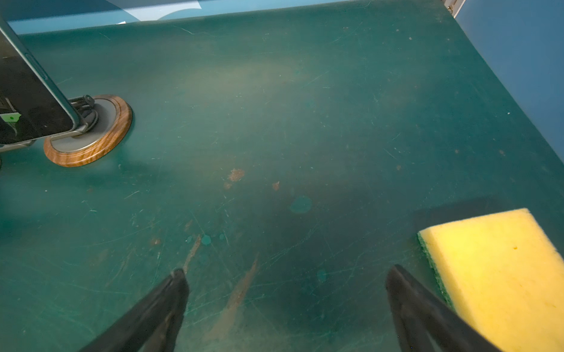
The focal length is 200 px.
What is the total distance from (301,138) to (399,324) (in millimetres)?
158

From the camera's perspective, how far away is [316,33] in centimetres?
28.2

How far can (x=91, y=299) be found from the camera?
163 millimetres

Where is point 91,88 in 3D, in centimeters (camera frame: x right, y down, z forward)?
(-25.7, -11.1, 26.8)

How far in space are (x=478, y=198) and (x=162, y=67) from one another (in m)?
0.384

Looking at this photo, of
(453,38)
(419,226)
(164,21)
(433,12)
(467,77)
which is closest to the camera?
(419,226)

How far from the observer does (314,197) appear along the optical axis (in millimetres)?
184

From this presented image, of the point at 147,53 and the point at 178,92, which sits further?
the point at 147,53

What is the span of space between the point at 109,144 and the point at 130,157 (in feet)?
0.091

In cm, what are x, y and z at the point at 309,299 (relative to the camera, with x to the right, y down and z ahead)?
(2.0, 8.4, 15.3)

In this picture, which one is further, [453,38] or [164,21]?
[164,21]

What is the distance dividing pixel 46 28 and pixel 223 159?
0.448 meters

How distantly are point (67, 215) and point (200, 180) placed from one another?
0.128 metres

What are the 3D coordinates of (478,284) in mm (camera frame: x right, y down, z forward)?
(123, 64, 131)

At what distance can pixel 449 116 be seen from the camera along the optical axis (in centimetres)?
20.8

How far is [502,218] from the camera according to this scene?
0.144 m

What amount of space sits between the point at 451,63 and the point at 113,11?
0.518 metres

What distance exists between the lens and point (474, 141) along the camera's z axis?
0.194 metres

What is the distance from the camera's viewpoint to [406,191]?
0.179 meters

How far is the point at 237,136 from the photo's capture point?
0.714 ft

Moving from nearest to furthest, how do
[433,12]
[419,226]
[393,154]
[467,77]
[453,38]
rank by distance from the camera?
1. [419,226]
2. [393,154]
3. [467,77]
4. [453,38]
5. [433,12]

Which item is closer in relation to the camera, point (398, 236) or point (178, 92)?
point (398, 236)

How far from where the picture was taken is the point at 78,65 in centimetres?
29.1
